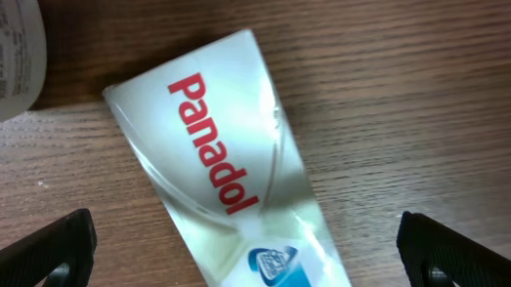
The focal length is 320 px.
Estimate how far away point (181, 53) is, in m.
0.122
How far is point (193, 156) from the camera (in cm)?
10.1
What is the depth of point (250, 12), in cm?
12.2
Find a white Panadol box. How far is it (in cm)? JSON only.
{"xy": [197, 110], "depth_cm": 9.9}
